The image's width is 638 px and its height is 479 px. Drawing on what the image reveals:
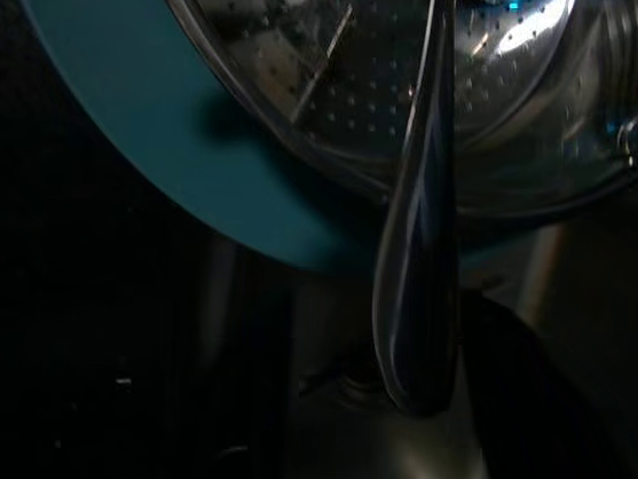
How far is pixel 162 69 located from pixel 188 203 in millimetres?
36

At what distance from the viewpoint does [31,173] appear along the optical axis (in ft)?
0.446

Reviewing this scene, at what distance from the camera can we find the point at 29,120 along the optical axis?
132 mm

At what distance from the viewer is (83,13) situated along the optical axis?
0.112 metres

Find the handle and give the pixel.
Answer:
[420, 257]

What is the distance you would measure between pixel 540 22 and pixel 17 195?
7.21 inches

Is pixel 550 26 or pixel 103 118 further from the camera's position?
pixel 550 26

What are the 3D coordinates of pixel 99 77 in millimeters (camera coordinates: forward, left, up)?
(117, 55, 41)

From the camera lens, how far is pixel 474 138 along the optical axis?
167 millimetres

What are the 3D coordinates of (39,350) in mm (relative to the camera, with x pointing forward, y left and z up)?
(148, 88, -35)

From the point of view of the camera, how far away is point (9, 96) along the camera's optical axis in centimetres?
13.0

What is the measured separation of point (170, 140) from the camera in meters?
0.125

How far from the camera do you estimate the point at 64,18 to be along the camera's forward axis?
0.111m

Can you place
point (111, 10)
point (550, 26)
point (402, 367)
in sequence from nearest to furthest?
point (402, 367) < point (111, 10) < point (550, 26)

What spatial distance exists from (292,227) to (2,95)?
88 millimetres

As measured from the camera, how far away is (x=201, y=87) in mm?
124

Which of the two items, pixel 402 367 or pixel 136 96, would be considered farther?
pixel 136 96
